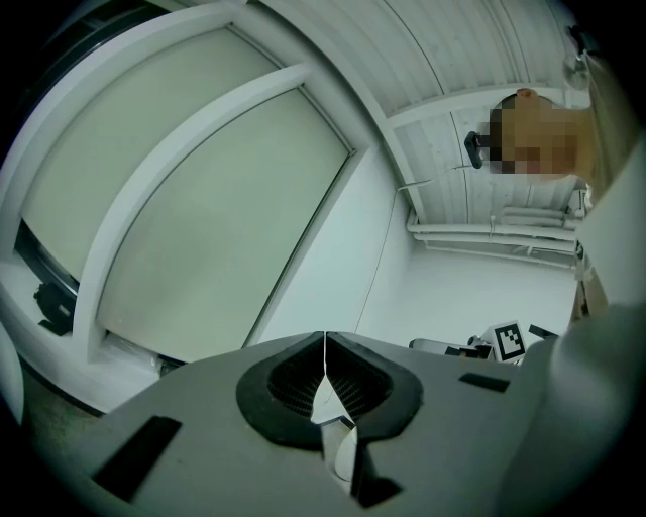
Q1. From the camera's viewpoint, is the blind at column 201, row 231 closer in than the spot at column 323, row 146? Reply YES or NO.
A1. YES

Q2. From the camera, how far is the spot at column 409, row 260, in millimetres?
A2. 2010

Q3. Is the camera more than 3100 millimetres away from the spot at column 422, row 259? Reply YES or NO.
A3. NO

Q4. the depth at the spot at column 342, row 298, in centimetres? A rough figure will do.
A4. 113

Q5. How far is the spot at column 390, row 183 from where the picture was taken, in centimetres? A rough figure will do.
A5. 149

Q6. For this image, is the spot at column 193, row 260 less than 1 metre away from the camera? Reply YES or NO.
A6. YES

